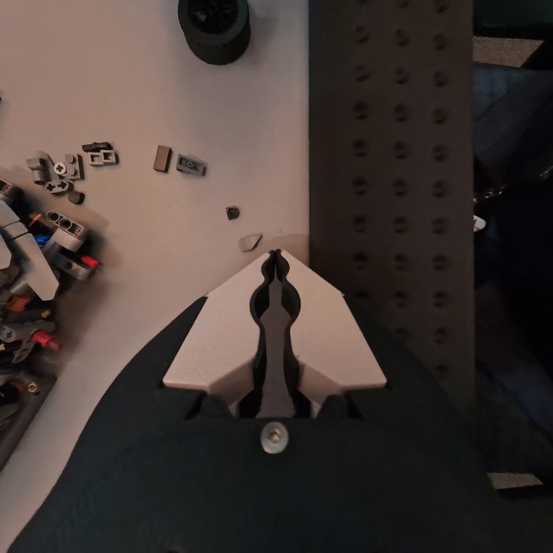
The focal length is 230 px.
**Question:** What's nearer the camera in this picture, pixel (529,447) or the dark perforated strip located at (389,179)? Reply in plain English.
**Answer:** Closer: the dark perforated strip located at (389,179)

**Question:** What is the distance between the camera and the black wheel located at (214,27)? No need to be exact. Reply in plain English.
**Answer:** The depth is 14 centimetres.

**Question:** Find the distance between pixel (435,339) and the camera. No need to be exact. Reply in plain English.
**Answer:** Maybe 14 centimetres.

